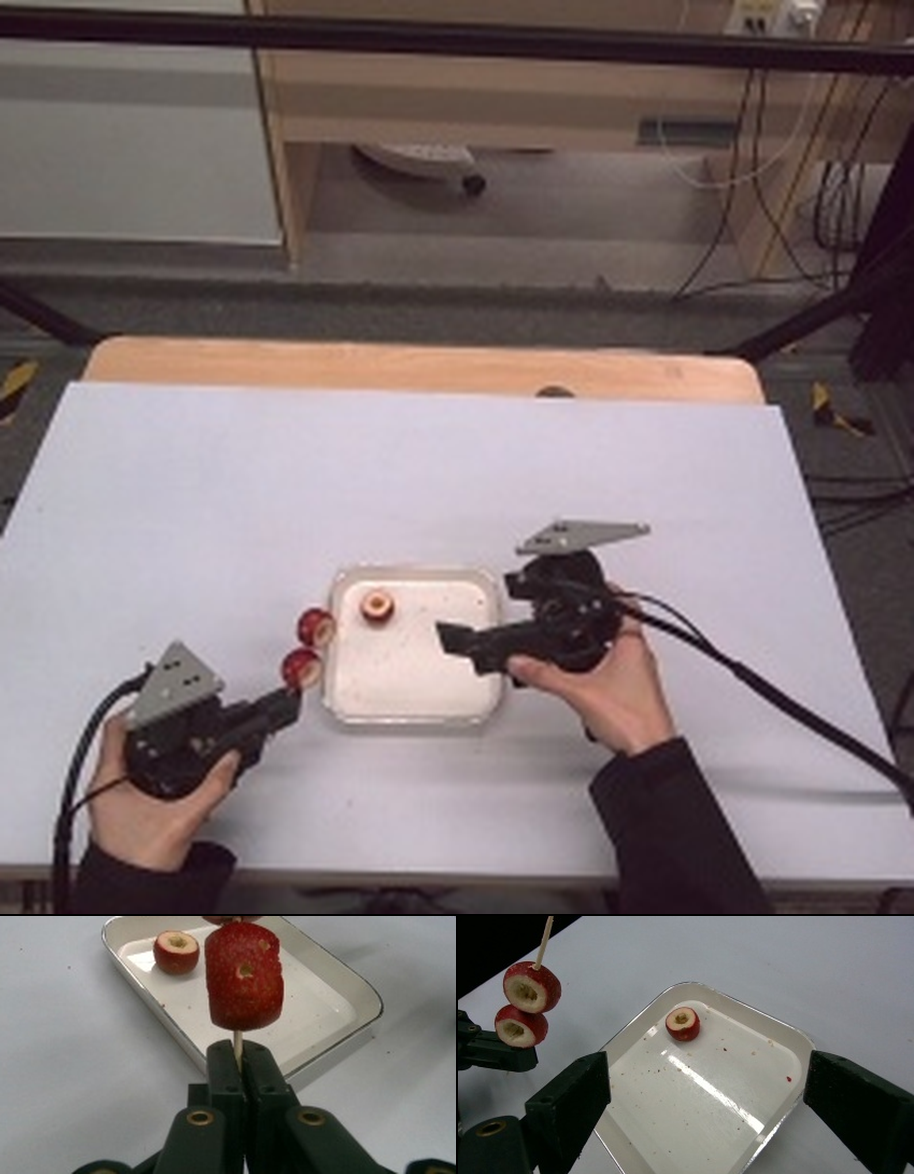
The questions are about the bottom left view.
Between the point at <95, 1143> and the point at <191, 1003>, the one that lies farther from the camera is the point at <191, 1003>.
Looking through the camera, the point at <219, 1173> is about 5.5cm away.
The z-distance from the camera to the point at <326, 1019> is 22.0cm.
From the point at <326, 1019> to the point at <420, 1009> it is 10.2cm.
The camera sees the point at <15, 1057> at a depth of 14.0cm.
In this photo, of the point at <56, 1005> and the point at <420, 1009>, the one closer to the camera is the point at <56, 1005>.
